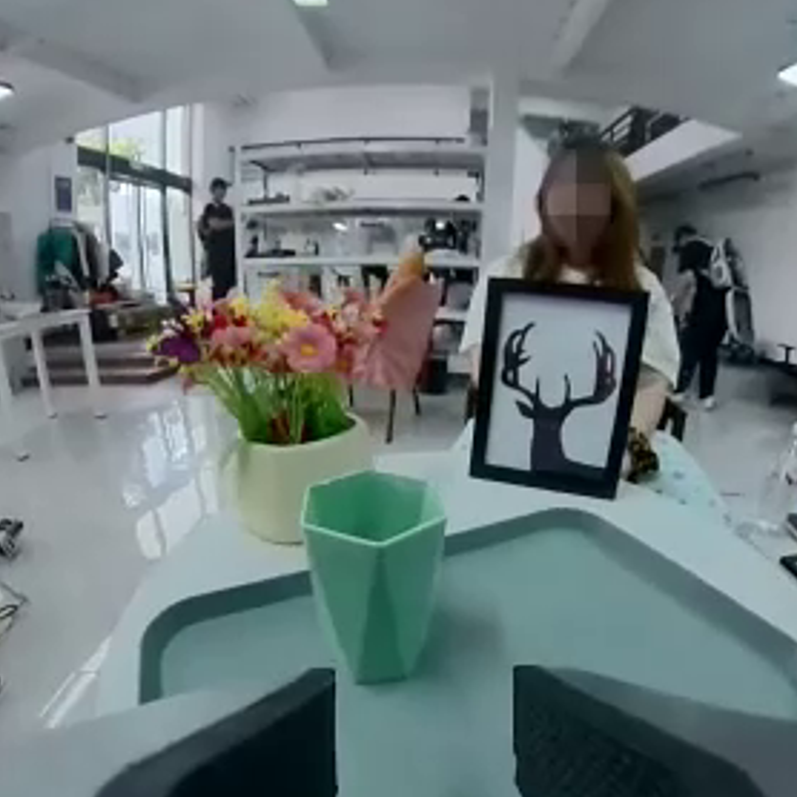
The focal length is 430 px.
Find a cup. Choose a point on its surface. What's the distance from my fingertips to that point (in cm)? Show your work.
Where the fingertips would meet: at (452, 661), depth ≈ 11.0 cm
Cup: at (371, 571), depth ≈ 17.2 cm
Ahead = object depth − fingertip depth = 17.2 − 11.0 = 6.2 cm
Right of the fingertips ≈ -2.9 cm
Down from the fingertips ≈ -0.9 cm
Distance = √(ahead² + right² + down²) = √(6.2² + (-2.9)² + (-0.9)²) = 6.9 cm
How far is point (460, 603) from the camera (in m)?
0.27
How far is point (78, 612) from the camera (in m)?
1.06
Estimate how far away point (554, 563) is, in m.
0.31
